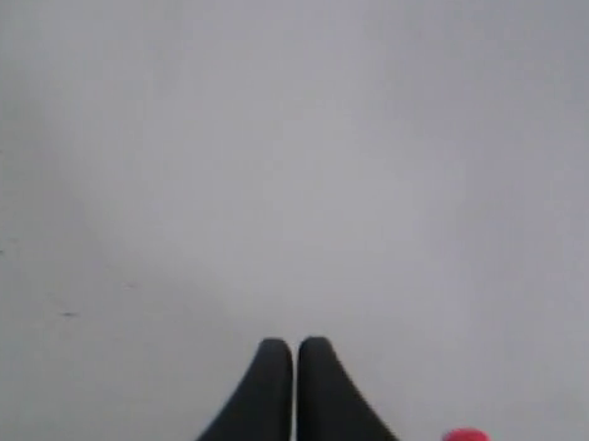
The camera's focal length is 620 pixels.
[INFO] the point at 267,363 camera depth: 4in
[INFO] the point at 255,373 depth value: 4in
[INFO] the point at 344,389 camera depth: 4in
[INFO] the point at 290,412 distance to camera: 4in
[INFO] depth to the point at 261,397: 4in
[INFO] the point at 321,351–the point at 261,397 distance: 1in
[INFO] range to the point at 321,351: 4in
